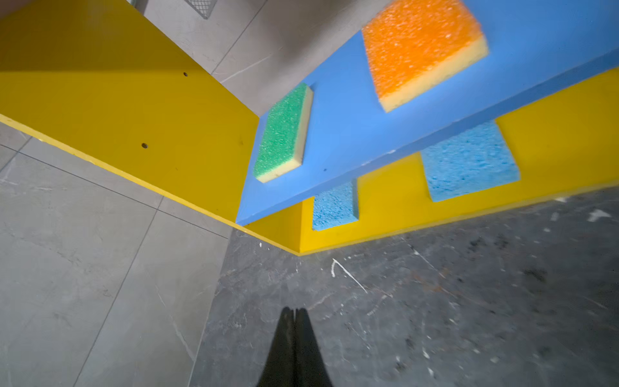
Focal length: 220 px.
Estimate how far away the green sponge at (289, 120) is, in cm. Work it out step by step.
Physical size ≈ 12.0 cm
Edge pixels: (274, 178), (300, 84)
Size in the image = sqrt((300 - 274)^2 + (178 - 84)^2) = 98 px
Distance = focal length * physical size / size in the image = 220 * 12.0 / 98 = 26.9 cm
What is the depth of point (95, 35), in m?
0.233
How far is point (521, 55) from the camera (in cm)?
12.8
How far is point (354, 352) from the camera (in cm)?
25.7
